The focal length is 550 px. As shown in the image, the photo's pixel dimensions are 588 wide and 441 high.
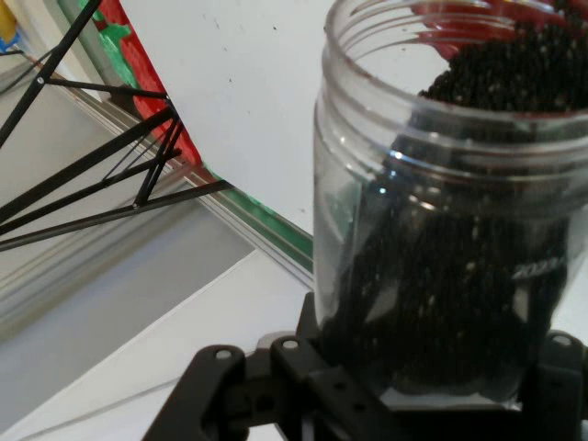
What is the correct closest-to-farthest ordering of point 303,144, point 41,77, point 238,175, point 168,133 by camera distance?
point 303,144
point 238,175
point 41,77
point 168,133

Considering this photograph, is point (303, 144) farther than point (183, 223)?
No

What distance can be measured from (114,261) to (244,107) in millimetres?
596

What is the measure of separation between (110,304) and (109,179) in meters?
0.224

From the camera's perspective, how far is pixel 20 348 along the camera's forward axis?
3.063 ft

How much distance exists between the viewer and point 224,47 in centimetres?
51.8

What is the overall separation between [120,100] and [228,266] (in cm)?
75.6

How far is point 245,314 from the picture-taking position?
2.779ft

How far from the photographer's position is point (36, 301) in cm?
101.3

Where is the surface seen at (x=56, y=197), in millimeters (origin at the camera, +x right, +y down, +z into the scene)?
(-504, -50, 1187)

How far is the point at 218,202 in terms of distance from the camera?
1.011 meters

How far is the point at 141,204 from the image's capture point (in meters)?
0.821

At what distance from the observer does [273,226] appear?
0.887m

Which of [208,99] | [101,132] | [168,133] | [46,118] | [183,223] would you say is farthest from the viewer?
[46,118]

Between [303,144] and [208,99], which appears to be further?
[208,99]

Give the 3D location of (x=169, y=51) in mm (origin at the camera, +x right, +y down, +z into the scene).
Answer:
(-148, -200, 664)

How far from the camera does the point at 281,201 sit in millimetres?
648

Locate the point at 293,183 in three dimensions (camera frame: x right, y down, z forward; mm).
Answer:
(-1, -39, 581)

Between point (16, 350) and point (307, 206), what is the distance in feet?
2.064

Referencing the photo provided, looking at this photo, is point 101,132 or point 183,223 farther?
point 101,132

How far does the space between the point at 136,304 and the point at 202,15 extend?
1.870 ft

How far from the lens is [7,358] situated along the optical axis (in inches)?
36.29

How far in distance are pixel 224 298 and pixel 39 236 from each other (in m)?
0.287
